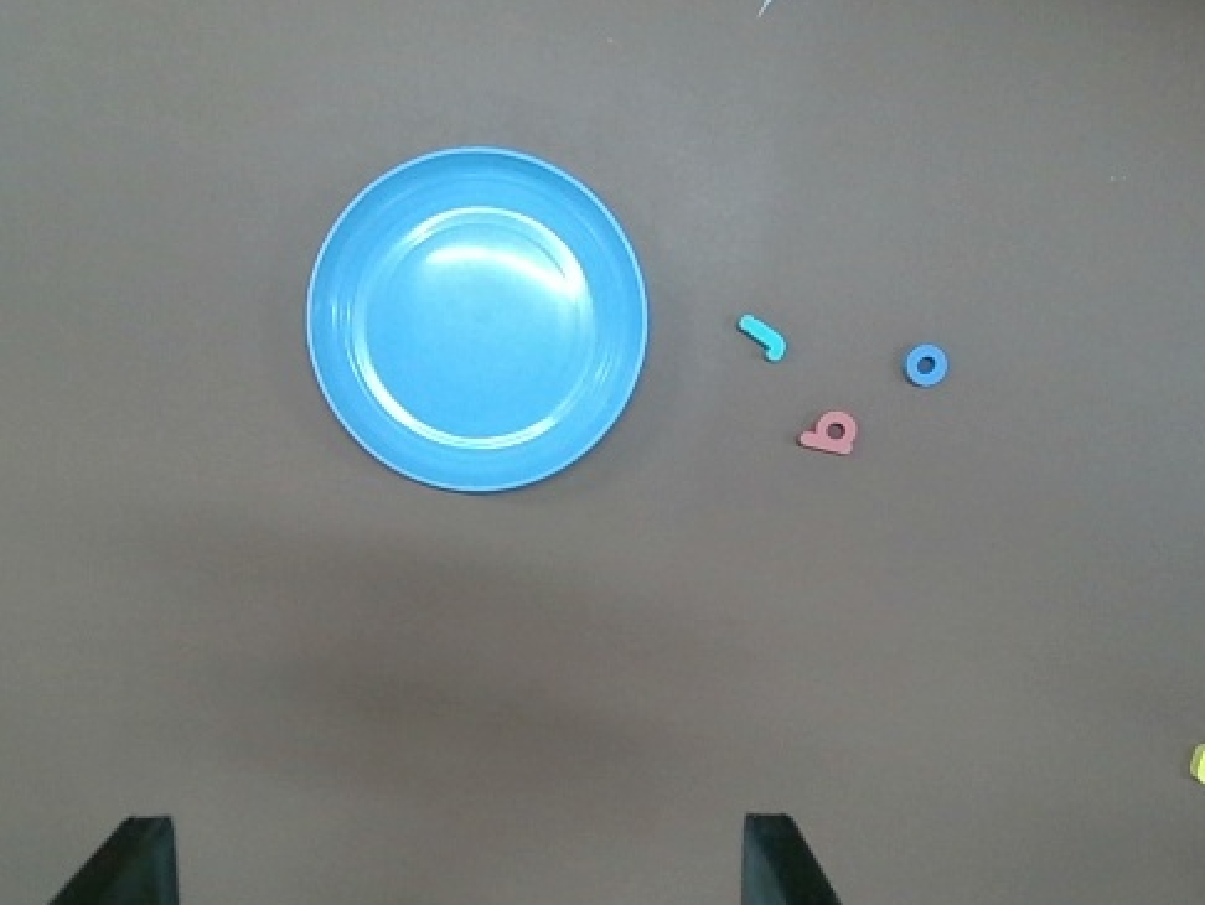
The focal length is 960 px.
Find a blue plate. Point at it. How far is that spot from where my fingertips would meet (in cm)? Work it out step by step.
Where the fingertips would meet: pixel (463, 835), depth ≈ 16.4 cm
Blue plate: pixel (474, 301), depth ≈ 57.2 cm
Ahead = object depth - fingertip depth = 57.2 - 16.4 = 40.8 cm
Right of the fingertips ≈ -1.9 cm
Down from the fingertips ≈ -16.4 cm
Straight-line distance = √(ahead² + right² + down²) = √(40.8² + (-1.9)² + (-16.4)²) = 44.0 cm
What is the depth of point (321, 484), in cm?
59.2
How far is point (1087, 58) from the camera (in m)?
0.561
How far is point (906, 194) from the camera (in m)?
0.572
